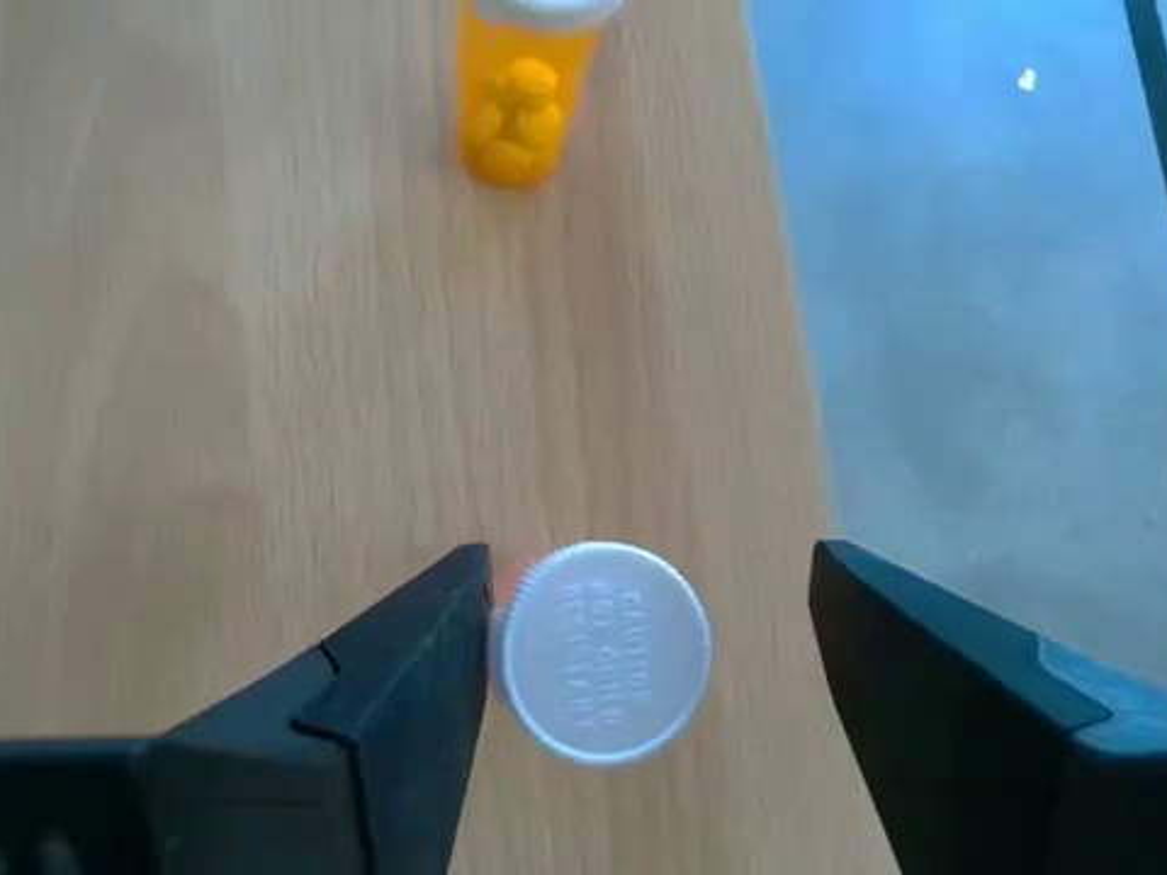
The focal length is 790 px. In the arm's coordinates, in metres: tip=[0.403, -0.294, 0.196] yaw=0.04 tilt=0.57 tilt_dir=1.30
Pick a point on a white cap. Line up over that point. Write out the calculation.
White cap: pixel (604, 645)
Spot straight below the gripper: (665, 574)
Error right in the picture ≈ -0.011 m
Error up in the picture ≈ -0.009 m
Picture right, in the arm's axes = (cos(yaw), sin(yaw)) = (cos(0.04), sin(0.04)) = (0.999, 0.040)
Picture up, in the arm's axes = (-sin(yaw), cos(yaw)) = (-0.040, 0.999)
Move = error right × picture right + error up × picture up = -0.011 × (0.999, 0.040) + (-0.009) × (-0.040, 0.999) = (-0.011, -0.009) m
New position = tip + move = (0.403, -0.294) + (-0.011, -0.009) = (0.392, -0.303) m
Distance to move = √((-0.011)² + (-0.009)²) = 0.014 m
Lined up before moving (within 0.02 m)? 0.014 < 0.02, so yes
